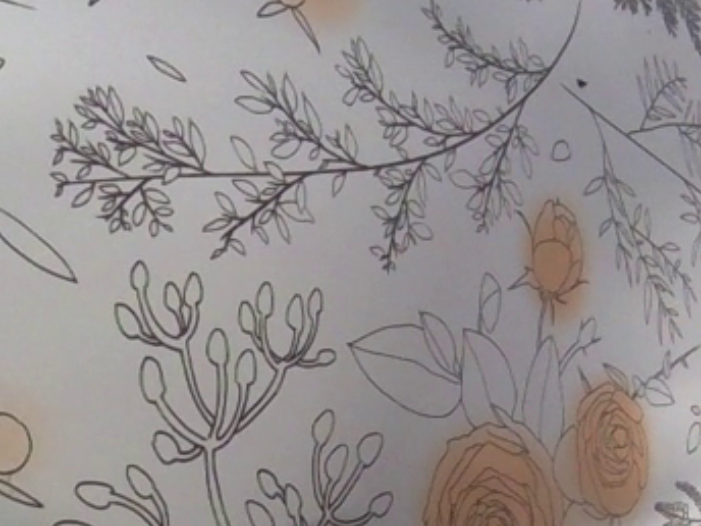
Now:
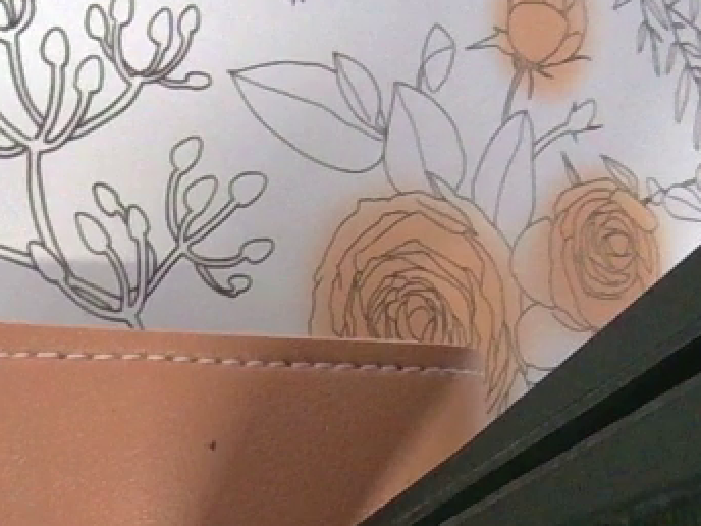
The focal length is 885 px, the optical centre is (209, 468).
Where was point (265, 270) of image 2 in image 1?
[388, 521]
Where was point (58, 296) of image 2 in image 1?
out of view
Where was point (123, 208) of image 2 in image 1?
[281, 489]
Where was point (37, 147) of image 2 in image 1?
[211, 446]
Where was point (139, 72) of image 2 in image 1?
[282, 358]
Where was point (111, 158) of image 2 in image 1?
[267, 443]
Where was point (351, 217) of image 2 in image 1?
[443, 457]
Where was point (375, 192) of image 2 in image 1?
[458, 431]
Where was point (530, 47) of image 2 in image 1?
[549, 280]
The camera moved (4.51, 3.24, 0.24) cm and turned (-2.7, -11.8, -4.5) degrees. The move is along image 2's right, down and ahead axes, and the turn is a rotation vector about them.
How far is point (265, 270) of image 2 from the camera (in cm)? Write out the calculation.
In image 1: (388, 521)
Lens distortion: small
With the camera's turn undone = (388, 521) rotated by (2.7, 11.8, 4.5) degrees = (585, 503)
Shift in x = 585 - 265 = 320 px
Pixels from centre = 585 - 209 = 376 px
Depth = (focal length · move right - pixels from centre · move ahead) / shift = (885 · 4.51 - 376 · 0.24) / 320 = (3991.35 - 90.24) / 320 = 3901.11 / 320 = 12.2 cm
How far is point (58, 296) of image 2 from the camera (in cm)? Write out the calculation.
In image 1: out of view, so can't triangulate
Depth by eye ≈ 11.0 cm
